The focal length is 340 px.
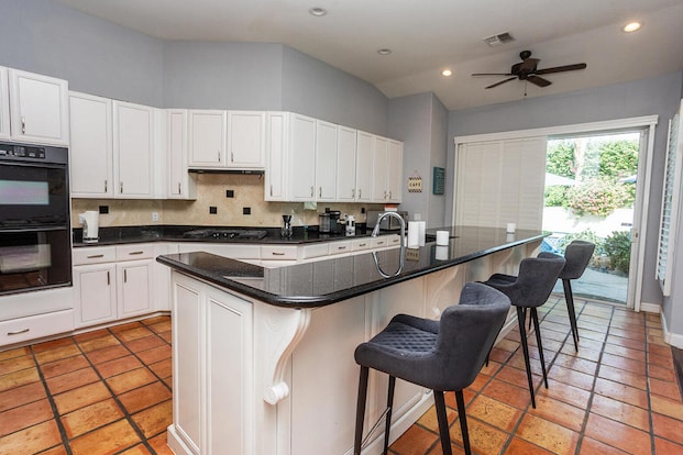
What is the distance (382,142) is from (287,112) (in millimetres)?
1722

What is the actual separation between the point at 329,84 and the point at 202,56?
1.56m

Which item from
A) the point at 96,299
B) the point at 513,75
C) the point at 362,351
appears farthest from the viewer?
the point at 513,75

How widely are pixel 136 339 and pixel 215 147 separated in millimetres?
2063

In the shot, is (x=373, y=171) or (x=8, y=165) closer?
(x=8, y=165)

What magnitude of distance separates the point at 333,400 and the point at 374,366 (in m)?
0.32

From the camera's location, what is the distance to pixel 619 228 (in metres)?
4.47

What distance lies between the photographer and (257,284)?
3.94ft

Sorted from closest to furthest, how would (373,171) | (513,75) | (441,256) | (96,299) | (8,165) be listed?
(441,256)
(8,165)
(96,299)
(513,75)
(373,171)

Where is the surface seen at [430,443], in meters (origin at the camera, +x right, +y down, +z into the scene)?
(0.48, 1.16, 1.85)

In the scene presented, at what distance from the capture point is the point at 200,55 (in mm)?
3928

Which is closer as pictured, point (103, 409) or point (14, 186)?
point (103, 409)

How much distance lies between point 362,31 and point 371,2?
1.75 ft

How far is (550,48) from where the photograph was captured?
3.86m

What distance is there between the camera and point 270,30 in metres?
3.66

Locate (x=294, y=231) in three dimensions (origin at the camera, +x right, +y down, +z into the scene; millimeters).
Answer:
(-608, 49, 4433)

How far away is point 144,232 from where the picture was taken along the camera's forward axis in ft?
12.9

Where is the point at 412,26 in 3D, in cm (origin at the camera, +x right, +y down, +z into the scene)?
(73, -206, 351)

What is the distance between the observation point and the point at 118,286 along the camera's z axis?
3.31 metres

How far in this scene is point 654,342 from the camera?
3256 mm

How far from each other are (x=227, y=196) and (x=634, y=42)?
4.77 metres

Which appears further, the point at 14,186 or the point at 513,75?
the point at 513,75

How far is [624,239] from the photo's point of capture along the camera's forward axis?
4502 millimetres
